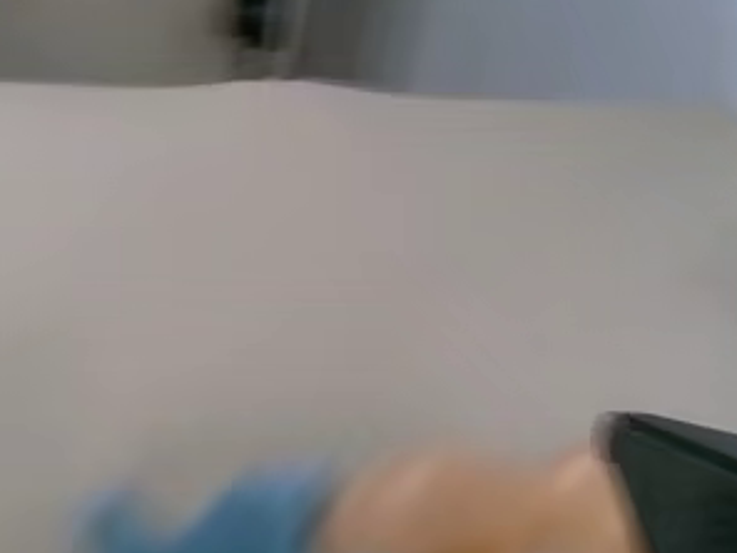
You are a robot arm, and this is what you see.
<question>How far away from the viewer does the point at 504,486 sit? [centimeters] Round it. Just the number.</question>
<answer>21</answer>
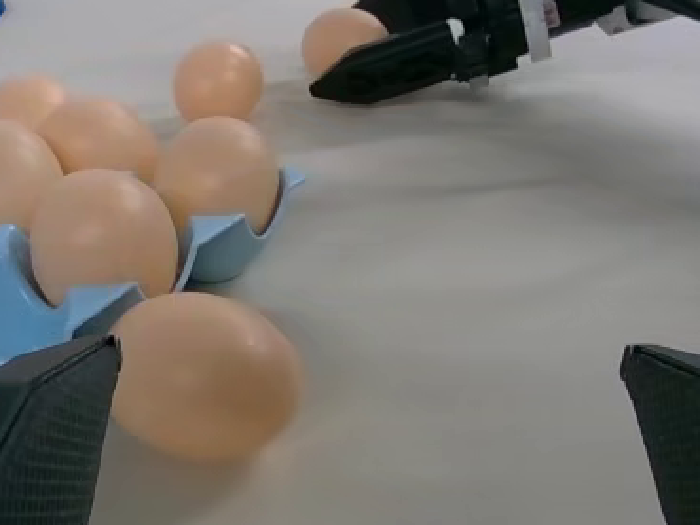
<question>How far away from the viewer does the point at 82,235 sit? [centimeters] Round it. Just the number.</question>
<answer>20</answer>
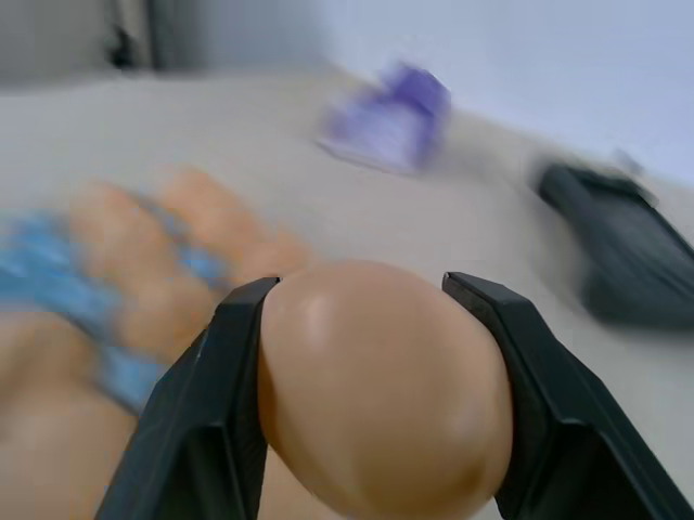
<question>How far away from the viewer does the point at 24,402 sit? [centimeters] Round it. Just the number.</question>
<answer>14</answer>
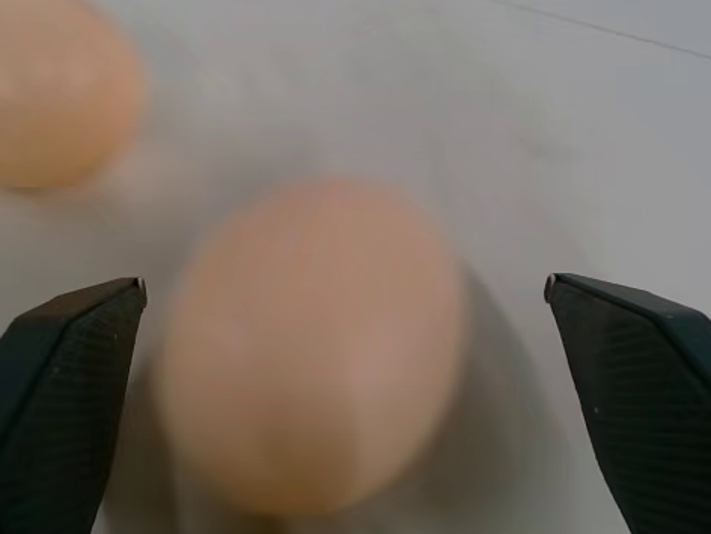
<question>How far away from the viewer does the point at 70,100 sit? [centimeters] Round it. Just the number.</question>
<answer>11</answer>
